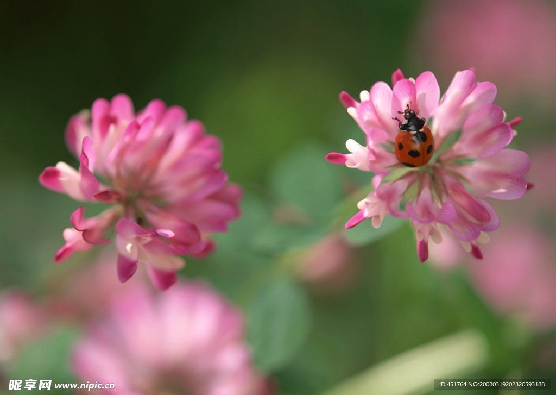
> Next, the distance between the pink petal at (499, 175) and the green leaf at (278, 323). Reply in plain English.
A string stretched from the pink petal at (499, 175) to the green leaf at (278, 323) would measure 5cm.
> depth from camera for the pink petal at (499, 175)
Reply in plain English.
From the lens, the pink petal at (499, 175) is about 12cm away.
> Could you tell me the width of the green leaf at (278, 323)? Reply in plain English.
The green leaf at (278, 323) is roughly 1cm across.
> Quick one: depth of the flower petal at (427, 94)? Reply in plain English.
The flower petal at (427, 94) sits 13cm from the camera.
